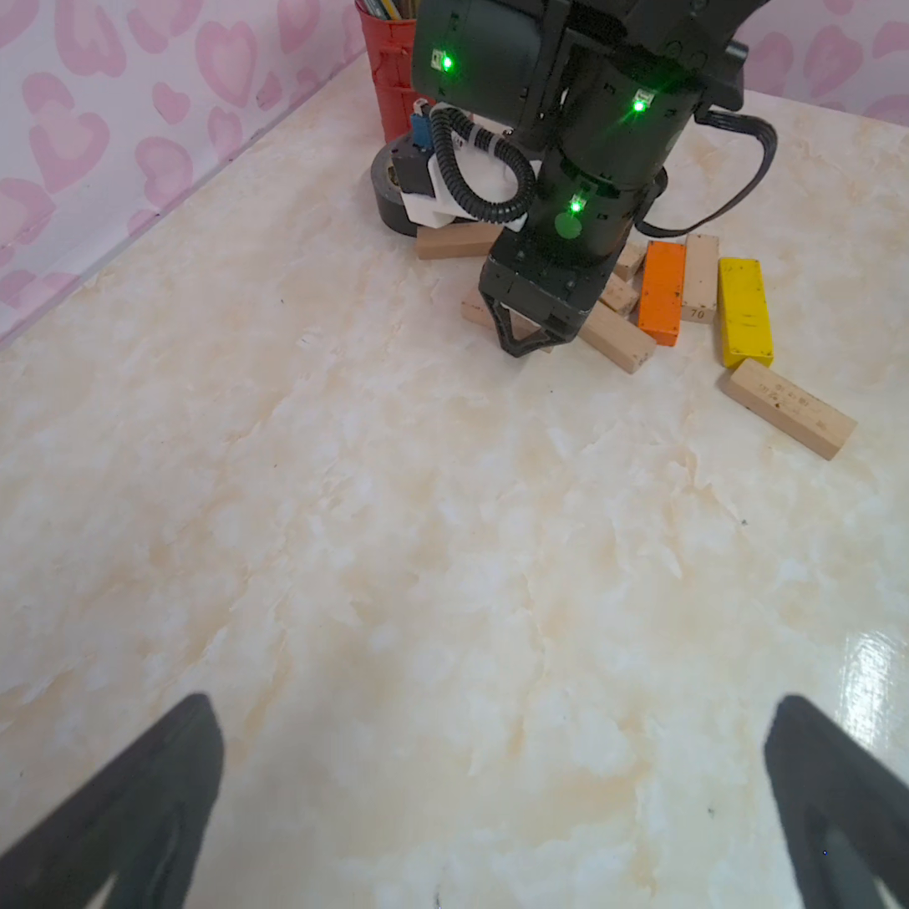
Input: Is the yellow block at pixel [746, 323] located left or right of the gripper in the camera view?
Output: Right.
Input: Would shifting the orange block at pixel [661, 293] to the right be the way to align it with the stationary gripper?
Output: No.
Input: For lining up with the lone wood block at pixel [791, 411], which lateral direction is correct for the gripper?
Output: Right.
